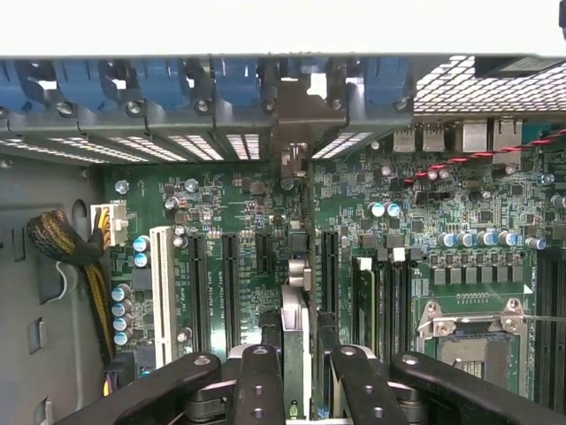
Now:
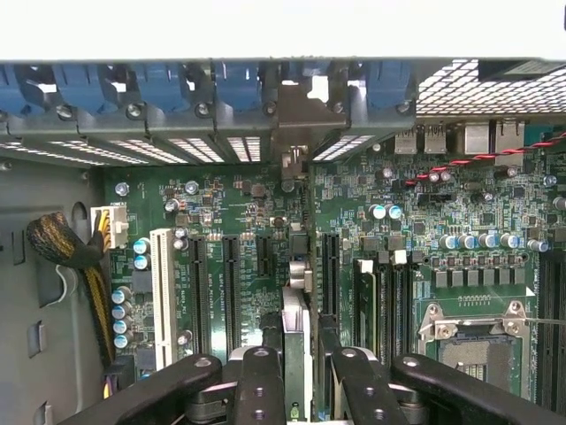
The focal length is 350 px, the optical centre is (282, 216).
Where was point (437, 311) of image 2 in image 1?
[435, 308]
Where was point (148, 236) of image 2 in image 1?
[147, 234]
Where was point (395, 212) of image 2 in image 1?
[394, 210]
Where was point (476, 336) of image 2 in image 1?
[474, 333]
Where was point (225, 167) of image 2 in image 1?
[225, 165]
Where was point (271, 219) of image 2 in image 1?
[271, 217]
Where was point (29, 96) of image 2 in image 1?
[30, 93]
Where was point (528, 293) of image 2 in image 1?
[526, 290]
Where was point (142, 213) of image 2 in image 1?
[142, 211]
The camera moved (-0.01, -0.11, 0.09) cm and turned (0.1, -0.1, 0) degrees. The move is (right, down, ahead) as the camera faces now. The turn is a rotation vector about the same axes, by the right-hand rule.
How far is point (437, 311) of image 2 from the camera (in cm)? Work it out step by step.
Same point in image 1: (435, 308)
Lens distortion: small
With the camera's turn undone = (435, 308) rotated by (-0.1, 0.1, 0) degrees = (436, 309)
Disparity in y = 309 - 311 = -2 px, too small to triangulate
Depth ≈ 22.4 cm
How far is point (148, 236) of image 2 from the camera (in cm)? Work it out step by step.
Same point in image 1: (147, 234)
Lens distortion: small
With the camera's turn undone = (147, 234) rotated by (-0.1, 0.1, 0) degrees = (148, 235)
Disparity in y = 235 - 236 = -1 px, too small to triangulate
Depth ≈ 21.2 cm
